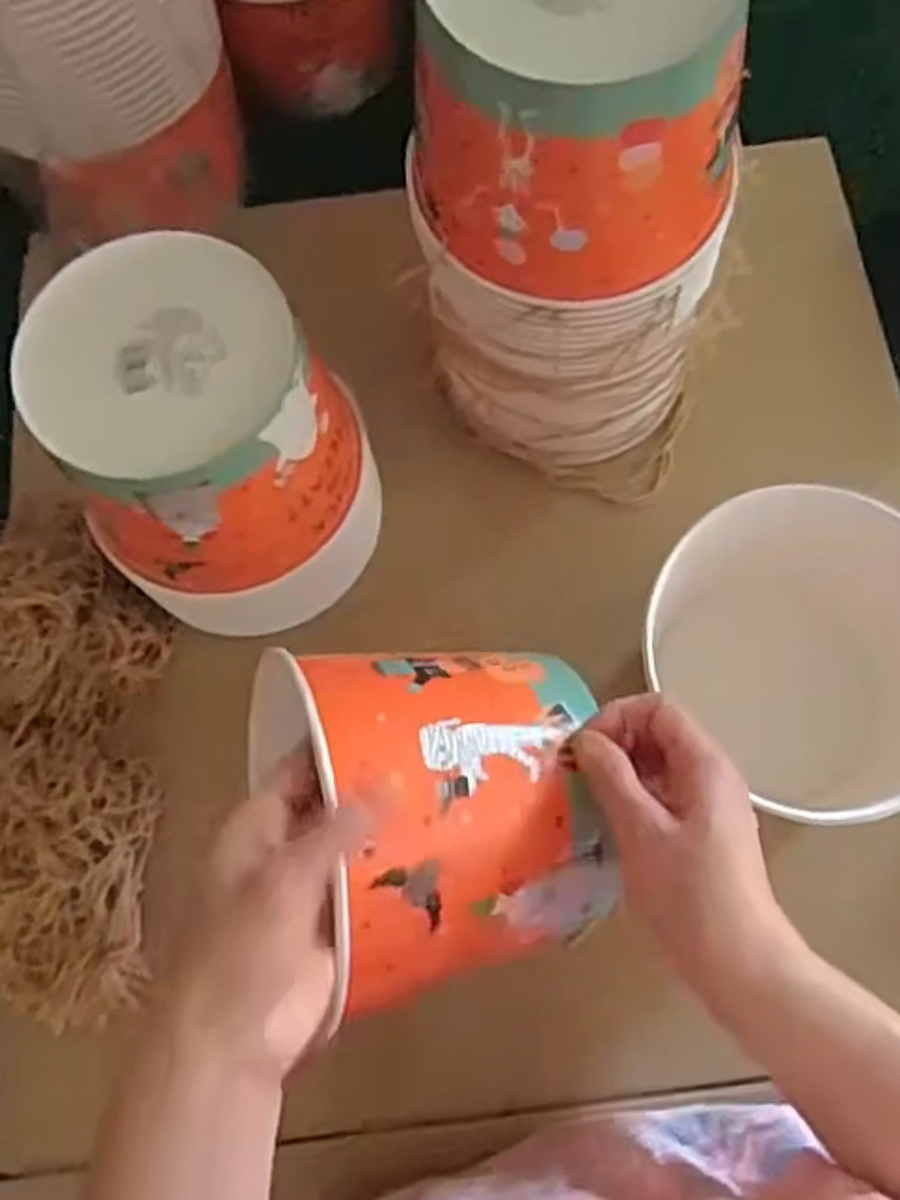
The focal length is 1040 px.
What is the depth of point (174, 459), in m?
0.504
